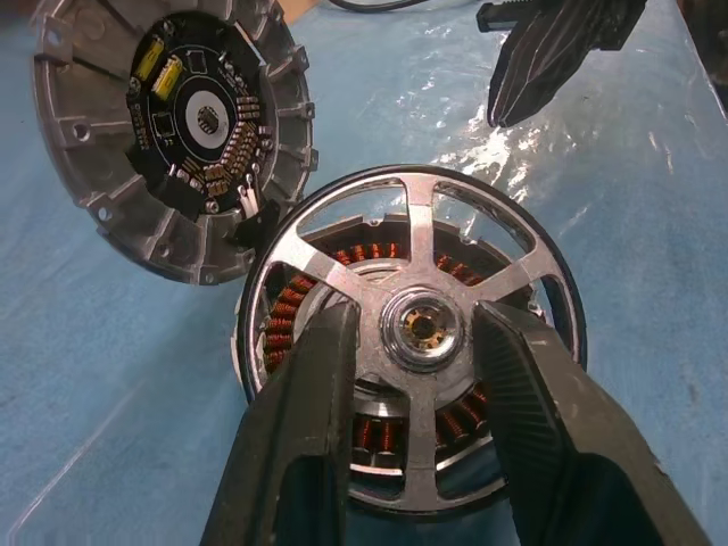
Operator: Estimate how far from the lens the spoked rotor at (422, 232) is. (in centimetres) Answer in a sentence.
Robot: The spoked rotor at (422, 232) sits about 10.6 cm away.
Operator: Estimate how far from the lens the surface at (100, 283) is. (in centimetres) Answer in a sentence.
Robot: The surface at (100, 283) sits about 18.9 cm away.
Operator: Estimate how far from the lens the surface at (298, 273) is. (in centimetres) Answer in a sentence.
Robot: The surface at (298, 273) sits about 11.4 cm away.
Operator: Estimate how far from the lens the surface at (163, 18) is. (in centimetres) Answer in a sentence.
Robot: The surface at (163, 18) sits about 11.2 cm away.
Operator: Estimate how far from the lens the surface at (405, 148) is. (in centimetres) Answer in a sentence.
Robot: The surface at (405, 148) sits about 26.5 cm away.
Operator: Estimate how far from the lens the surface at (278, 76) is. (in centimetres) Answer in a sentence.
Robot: The surface at (278, 76) sits about 14.9 cm away.
